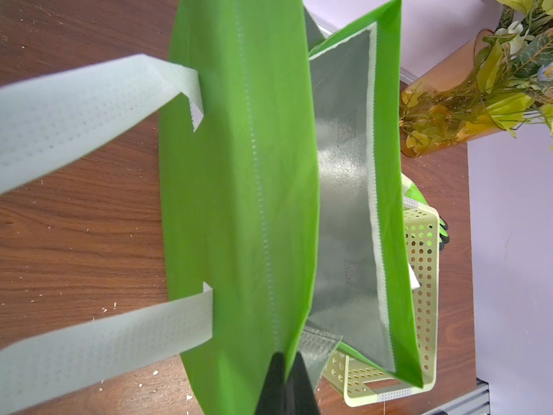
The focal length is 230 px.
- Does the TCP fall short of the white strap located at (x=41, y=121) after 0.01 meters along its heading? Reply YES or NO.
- YES
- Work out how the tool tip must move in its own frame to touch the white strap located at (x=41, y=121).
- The gripper should go 79 millimeters left, 81 millimeters up and 21 millimeters forward.
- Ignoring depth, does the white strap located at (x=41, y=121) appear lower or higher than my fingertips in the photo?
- In the photo, the white strap located at (x=41, y=121) appears higher than the fingertips.
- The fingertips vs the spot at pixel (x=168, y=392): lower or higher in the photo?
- The fingertips are higher in the photo.
